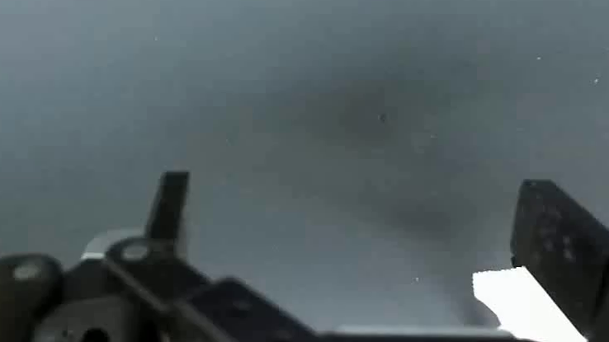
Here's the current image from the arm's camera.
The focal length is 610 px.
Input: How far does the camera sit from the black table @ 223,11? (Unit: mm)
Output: 567 millimeters or so.
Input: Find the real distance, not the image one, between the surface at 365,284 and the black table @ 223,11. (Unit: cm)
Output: approx 35.6 centimeters
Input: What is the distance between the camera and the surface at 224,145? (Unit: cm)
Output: Around 64.2 centimeters.
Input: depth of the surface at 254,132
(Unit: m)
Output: Around 0.631 meters.
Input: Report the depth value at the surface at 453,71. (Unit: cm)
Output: Depth: 58.1 centimeters.
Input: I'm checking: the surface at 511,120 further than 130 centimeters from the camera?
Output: no
